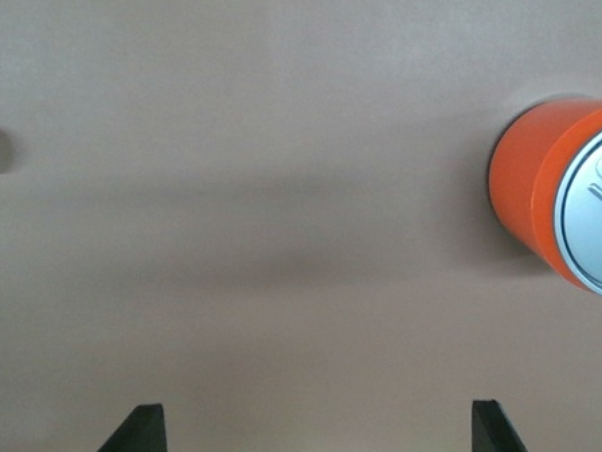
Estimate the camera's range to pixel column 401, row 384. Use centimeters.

Looks like 69.1 centimeters.

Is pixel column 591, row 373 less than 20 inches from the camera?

No

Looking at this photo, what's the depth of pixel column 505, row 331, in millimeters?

655 millimeters or so.

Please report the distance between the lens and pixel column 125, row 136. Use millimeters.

It's about 660 millimeters away.

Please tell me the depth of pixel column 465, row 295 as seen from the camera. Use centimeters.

Roughly 65.1 centimeters.

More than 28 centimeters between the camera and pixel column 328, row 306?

Yes

